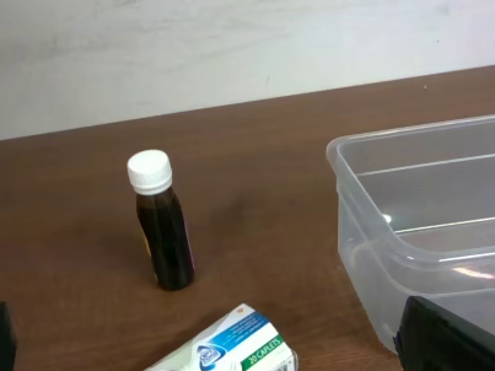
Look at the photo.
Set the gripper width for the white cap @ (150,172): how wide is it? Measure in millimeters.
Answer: 29 millimeters
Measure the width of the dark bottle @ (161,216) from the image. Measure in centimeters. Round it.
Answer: 3 centimeters
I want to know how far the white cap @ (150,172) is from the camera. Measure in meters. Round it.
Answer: 0.27 meters
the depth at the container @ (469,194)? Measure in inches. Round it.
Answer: 13 inches
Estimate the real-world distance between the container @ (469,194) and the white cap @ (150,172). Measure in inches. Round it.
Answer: 10 inches
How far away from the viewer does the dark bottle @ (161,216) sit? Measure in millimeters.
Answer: 288 millimeters
